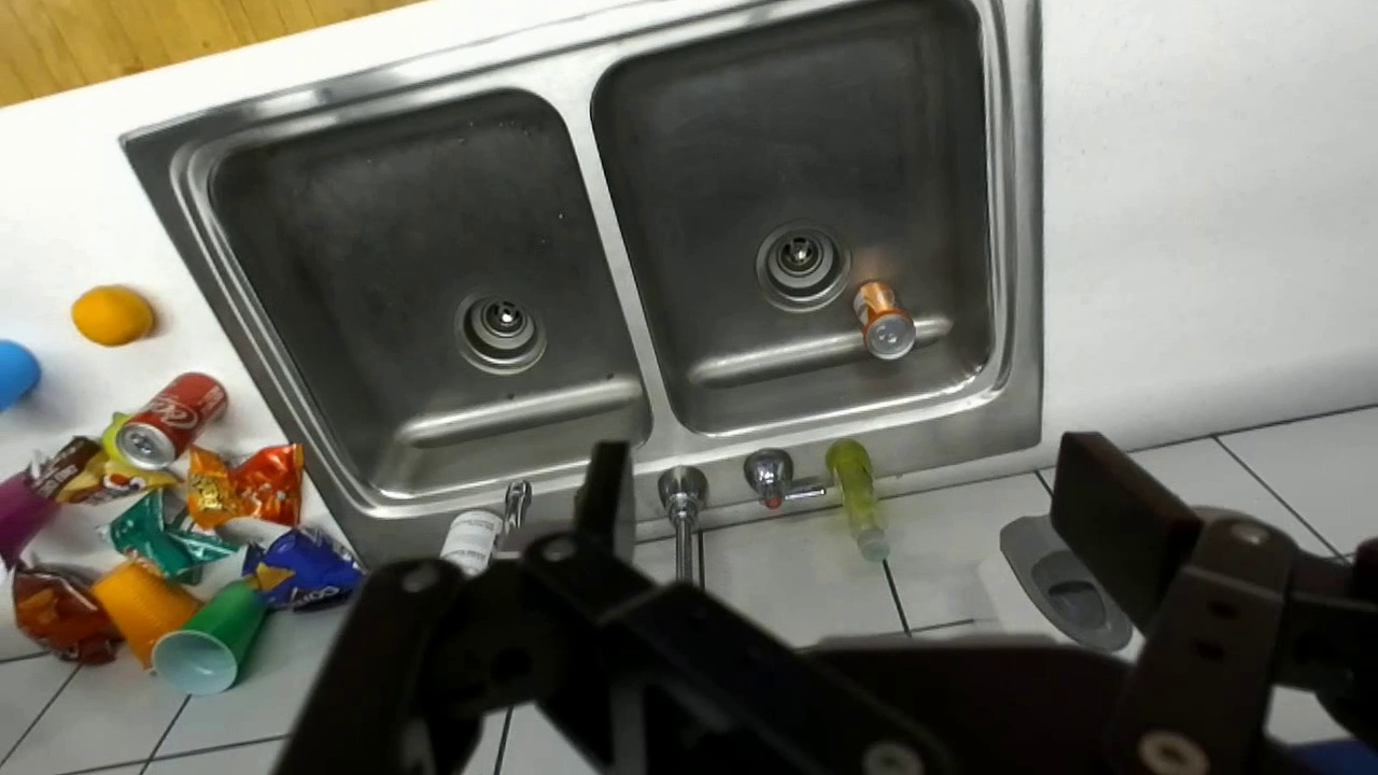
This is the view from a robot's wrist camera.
measured depth of the can at (165, 426) - 77 centimetres
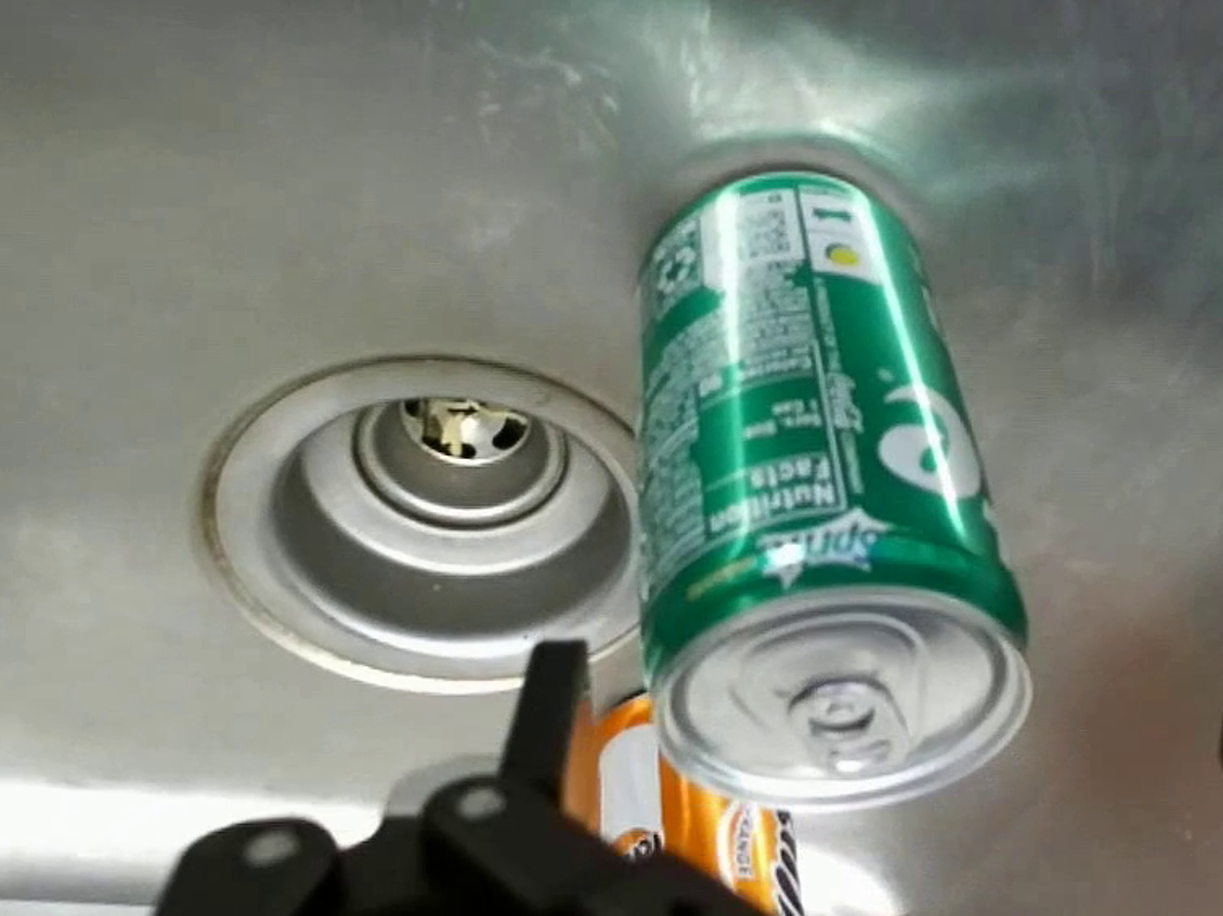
measured depth of the green can - 16 centimetres
